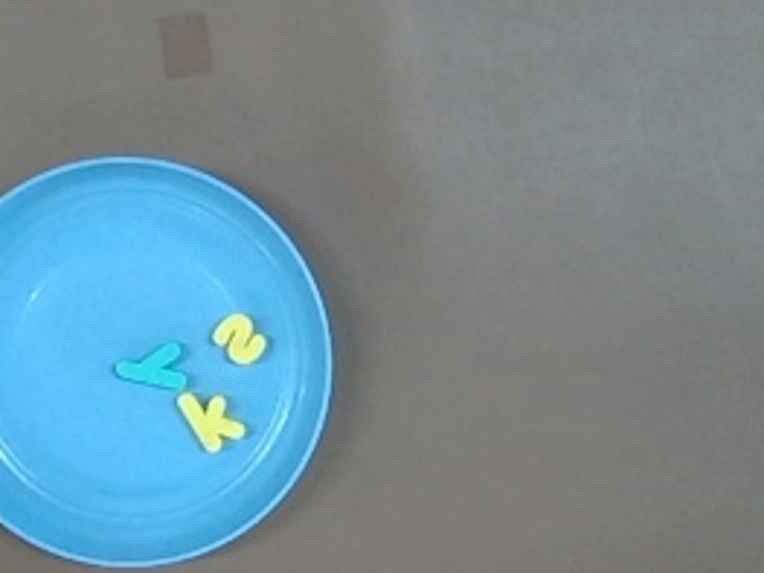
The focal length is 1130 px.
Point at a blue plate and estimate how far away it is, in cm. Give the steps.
Location: (114, 260)
Endpoints: (126, 158), (126, 565)
Apparent size = 565 − 158 = 407 px
Actual size ≈ 19.8 cm
Depth = focal length × actual size ÷ apparent size = 1130 × 19.8 ÷ 407 = 55.0 cm
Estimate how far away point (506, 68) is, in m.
0.550
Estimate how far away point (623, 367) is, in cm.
56.8
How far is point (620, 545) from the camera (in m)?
0.579
